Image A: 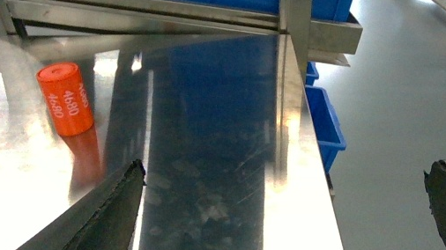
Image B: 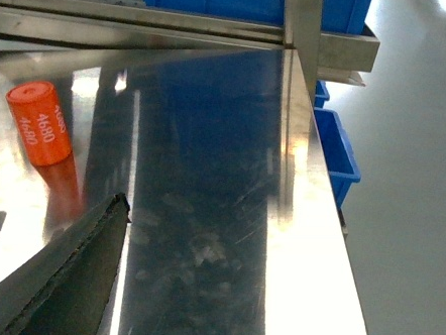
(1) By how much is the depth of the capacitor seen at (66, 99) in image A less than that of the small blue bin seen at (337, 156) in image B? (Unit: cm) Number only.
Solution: 79.9
